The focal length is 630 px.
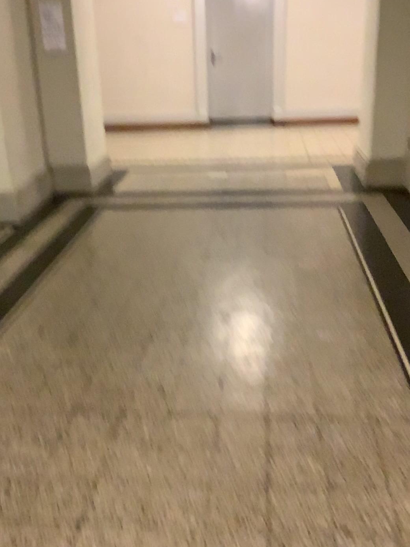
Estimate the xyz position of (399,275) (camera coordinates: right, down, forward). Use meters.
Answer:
(1.25, 0.01, 4.10)

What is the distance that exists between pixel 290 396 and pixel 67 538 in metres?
1.15

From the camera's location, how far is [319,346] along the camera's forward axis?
3246mm

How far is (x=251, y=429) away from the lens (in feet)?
8.54

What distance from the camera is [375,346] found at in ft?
10.6

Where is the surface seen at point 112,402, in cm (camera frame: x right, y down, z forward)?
(-41, 57, 281)

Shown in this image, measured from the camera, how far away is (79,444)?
99.9 inches

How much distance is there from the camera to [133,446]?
8.23ft

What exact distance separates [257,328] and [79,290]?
1.27 m

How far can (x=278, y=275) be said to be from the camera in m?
4.19

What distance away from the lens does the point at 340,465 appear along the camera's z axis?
2.37 m

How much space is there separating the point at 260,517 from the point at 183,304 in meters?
1.81

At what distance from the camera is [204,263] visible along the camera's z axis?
14.7 feet

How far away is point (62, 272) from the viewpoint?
439cm

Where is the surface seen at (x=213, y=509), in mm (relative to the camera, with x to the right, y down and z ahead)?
(26, 795, 2179)

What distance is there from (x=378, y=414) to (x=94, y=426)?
118 cm
